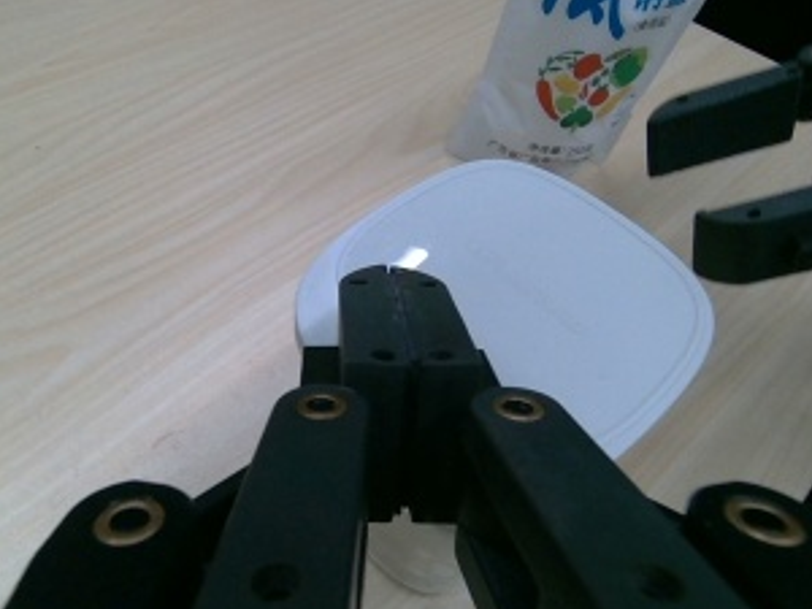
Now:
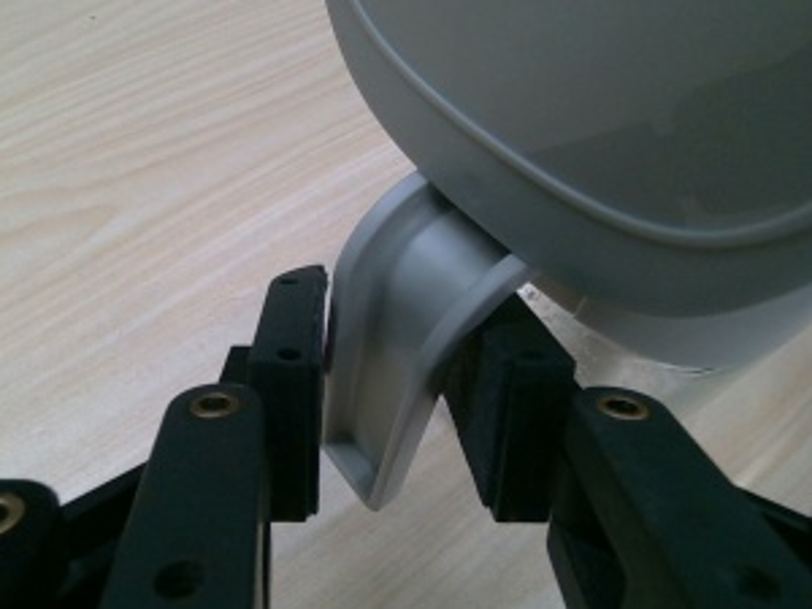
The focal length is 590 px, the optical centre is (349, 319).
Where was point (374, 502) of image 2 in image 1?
out of view
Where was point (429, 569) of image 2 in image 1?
out of view
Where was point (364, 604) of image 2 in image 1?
out of view
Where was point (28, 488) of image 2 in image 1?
on the gripper
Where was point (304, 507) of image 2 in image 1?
on the gripper
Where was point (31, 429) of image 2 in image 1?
[5, 562]
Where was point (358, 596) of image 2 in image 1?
out of view
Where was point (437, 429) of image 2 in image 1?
hidden
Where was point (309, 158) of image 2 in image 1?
[235, 293]
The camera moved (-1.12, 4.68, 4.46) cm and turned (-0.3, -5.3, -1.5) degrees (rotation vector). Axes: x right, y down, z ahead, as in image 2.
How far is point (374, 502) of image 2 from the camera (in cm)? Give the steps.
Same point in image 1: out of view, so can't triangulate
Depth ≈ 11.2 cm
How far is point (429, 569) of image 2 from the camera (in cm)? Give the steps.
Same point in image 1: out of view, so can't triangulate
Depth ≈ 14.1 cm
